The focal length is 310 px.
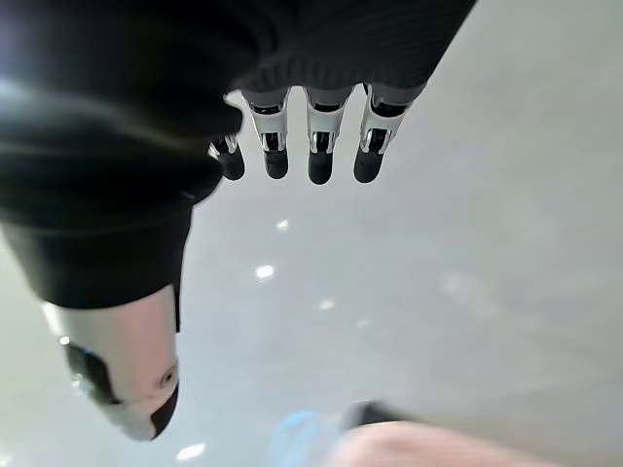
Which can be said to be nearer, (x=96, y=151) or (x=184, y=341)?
(x=96, y=151)

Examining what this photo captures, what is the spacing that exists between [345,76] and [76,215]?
7.1cm

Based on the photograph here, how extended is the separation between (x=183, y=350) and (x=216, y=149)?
0.279 m

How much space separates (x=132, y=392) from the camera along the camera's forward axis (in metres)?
0.095

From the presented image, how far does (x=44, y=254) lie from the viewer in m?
0.063

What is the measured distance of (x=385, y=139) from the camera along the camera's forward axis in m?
0.157

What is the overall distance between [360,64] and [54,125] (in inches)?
2.68

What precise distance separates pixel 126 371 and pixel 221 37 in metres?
0.088

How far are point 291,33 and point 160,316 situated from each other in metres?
0.077

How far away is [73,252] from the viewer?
0.203 ft

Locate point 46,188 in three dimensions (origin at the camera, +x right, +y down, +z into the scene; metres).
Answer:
(-0.041, -0.010, 0.050)

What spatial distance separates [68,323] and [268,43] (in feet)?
0.263

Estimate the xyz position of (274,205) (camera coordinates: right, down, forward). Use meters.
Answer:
(-0.028, -0.053, 0.386)

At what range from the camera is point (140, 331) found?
0.084 m

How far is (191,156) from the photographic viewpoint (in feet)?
0.225

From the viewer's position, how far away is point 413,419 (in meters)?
0.233

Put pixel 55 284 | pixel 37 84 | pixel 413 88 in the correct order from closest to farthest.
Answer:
pixel 37 84 < pixel 55 284 < pixel 413 88

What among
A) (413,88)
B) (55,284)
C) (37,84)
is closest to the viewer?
(37,84)

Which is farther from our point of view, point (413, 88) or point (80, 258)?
point (413, 88)

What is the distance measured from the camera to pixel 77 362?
0.085 m

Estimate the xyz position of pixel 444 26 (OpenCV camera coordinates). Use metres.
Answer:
(0.036, -0.053, 0.073)

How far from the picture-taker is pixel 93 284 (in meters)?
0.068

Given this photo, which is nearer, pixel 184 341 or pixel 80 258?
pixel 80 258
